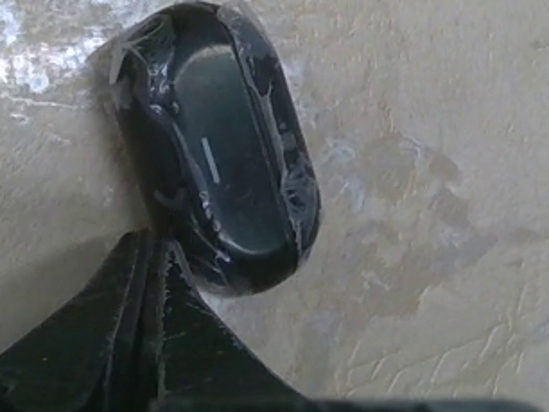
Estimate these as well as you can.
Operator: depth from camera for the point at 226,387
Robot: 8 centimeters
Operator: Compared with the point at 361,196, is the point at 103,43 closer to the camera? Write 1 for yes and 0 for no.
Robot: 1
Operator: how far between the point at 361,196 and the point at 226,387
Robot: 12 centimeters
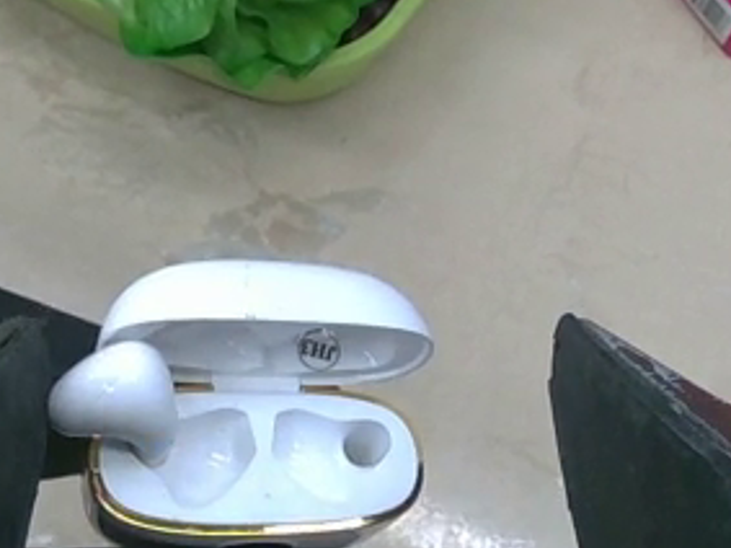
Operator: depth from camera for the point at 192,246
Robot: 51 centimeters
Operator: Compared with the point at 200,115, is the point at 161,316 closer to the camera? Write 1 for yes and 0 for no.
Robot: 1
Operator: how far between the point at 182,391 and the point at 192,246
Robot: 35 centimeters
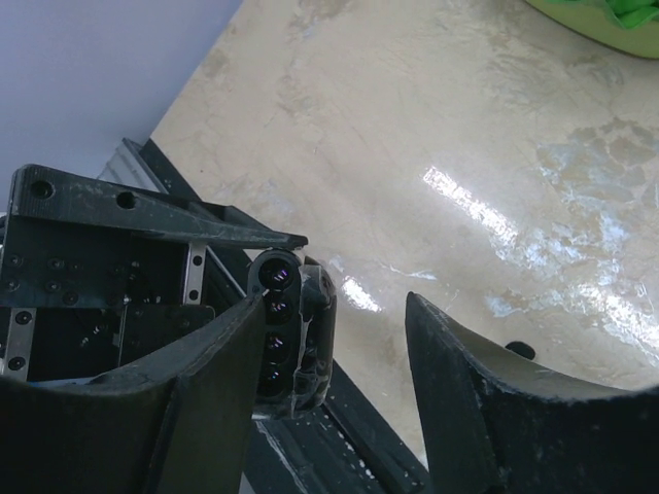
Operator: depth from camera for the point at 457,426
Robot: 8 centimeters
Operator: Compared with the point at 248,142, is the point at 376,349 closer to the camera? Write 1 for yes and 0 for no.
Robot: 1
Operator: how far between the point at 542,193 and the point at 248,142
Robot: 35 centimeters
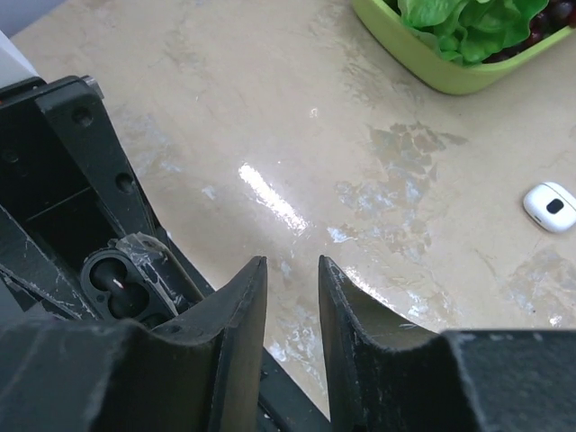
Operator: depth from camera for the point at 192,175
Robot: 43 centimeters
Operator: Compared with the point at 130,306, is the point at 520,175 closer to the camera? Write 1 for yes and 0 for no.
Robot: 0
Operator: how far between the point at 520,175 and the point at 359,329
Robot: 42 centimeters
